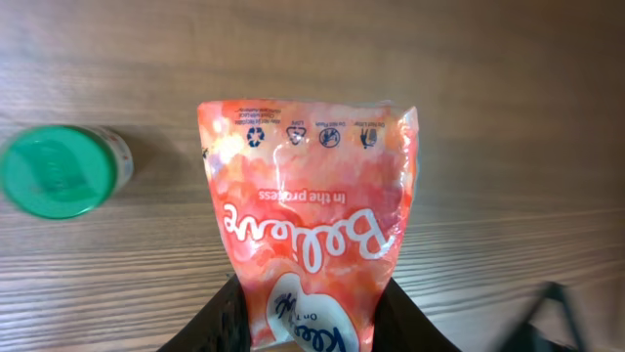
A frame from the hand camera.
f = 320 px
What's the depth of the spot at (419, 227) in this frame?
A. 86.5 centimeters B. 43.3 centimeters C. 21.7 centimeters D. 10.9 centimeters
B.

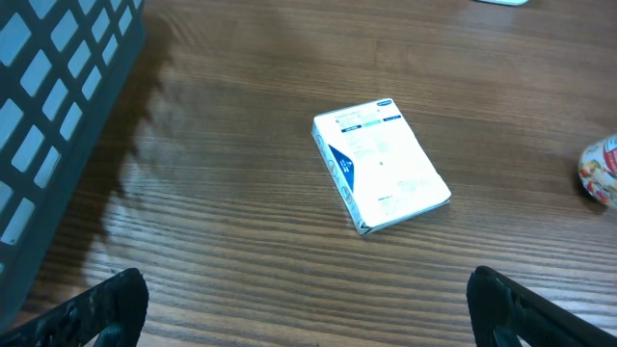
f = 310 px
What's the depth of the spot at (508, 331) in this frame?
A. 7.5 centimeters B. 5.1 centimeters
A.

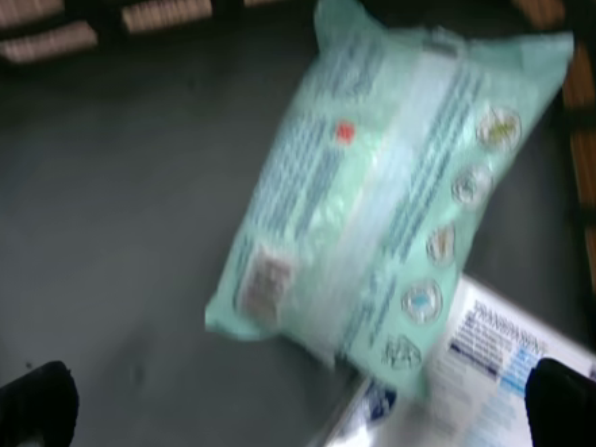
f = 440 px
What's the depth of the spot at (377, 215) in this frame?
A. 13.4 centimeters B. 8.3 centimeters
A.

